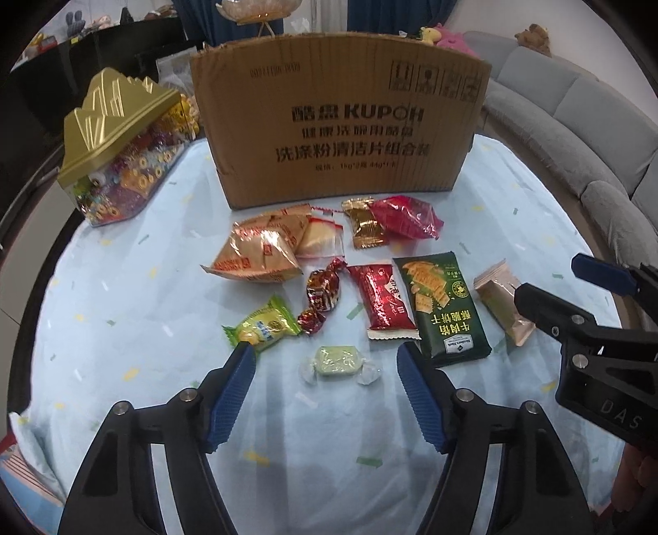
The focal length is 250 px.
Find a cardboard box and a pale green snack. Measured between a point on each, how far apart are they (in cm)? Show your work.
Cardboard box: pixel (309, 116), depth ≈ 15.5 cm
Pale green snack: pixel (332, 359), depth ≈ 14.2 cm
Gap in the image plane ≈ 16.5 cm
Depth gap = 15.5 - 14.2 = 1.3 cm
Straight-line distance = √(gap in the image plane² + depth gap²) = √(16.5² + 1.3²) = 16.6 cm
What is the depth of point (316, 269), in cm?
18.4
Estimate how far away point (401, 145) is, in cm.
18.5
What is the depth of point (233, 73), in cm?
11.5
